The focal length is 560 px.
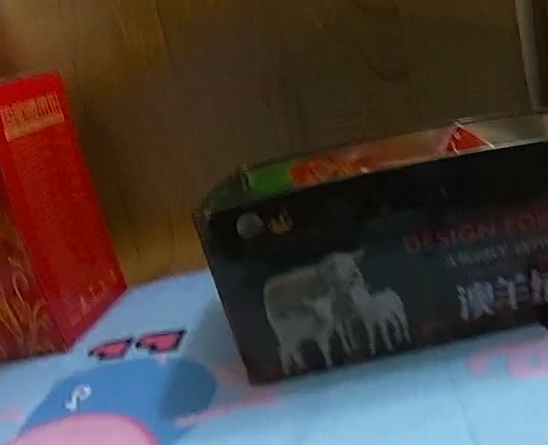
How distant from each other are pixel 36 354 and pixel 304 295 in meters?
0.25

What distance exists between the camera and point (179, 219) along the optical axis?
1.566 feet

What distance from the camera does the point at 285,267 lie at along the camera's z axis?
0.23m

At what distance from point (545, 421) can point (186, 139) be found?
0.36 m

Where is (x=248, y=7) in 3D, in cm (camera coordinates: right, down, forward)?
(-2.6, -16.4, 40.8)

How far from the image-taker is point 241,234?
230mm

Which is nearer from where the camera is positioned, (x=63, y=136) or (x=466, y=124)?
(x=466, y=124)

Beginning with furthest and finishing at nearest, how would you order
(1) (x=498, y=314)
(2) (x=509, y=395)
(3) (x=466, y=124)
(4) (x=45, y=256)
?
(4) (x=45, y=256), (3) (x=466, y=124), (1) (x=498, y=314), (2) (x=509, y=395)

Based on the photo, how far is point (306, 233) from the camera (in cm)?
22.7

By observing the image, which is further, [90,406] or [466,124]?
[466,124]

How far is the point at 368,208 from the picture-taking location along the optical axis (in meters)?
0.22

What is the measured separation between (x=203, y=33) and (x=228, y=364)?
263 mm

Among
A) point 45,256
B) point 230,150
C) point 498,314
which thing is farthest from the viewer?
point 230,150

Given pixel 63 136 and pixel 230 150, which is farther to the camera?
pixel 230 150

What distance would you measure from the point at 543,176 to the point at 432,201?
48 millimetres

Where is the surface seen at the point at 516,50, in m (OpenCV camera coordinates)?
(0.180, -0.144, 0.400)

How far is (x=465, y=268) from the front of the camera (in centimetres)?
22.4

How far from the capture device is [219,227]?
0.23 metres

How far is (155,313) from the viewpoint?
1.253 feet

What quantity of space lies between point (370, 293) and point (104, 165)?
0.31 meters

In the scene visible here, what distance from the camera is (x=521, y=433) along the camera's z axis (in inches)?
6.56

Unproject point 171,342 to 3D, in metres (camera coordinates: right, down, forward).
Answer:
(-0.062, 0.068, 0.324)

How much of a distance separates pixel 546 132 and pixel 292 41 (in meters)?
0.20
